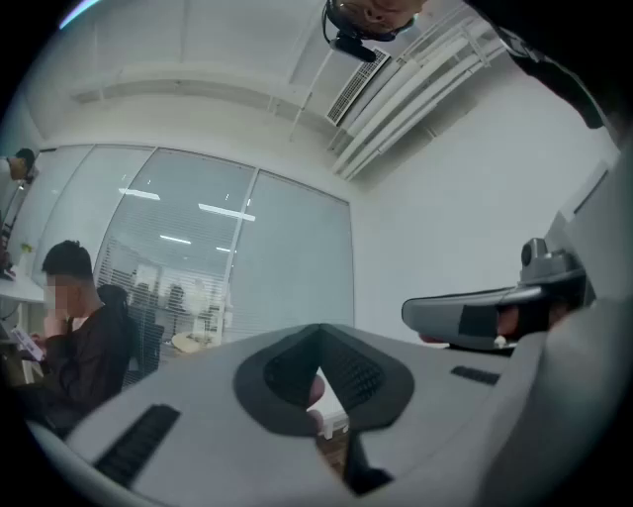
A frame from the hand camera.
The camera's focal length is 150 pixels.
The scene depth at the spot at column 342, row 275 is 134 cm.
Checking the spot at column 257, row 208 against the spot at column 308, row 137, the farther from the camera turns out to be the spot at column 308, row 137.
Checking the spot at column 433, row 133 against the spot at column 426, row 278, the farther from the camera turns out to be the spot at column 433, row 133.
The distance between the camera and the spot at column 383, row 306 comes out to 122 cm.
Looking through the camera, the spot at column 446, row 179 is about 107 cm away.
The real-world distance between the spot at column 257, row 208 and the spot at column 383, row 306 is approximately 137 cm.
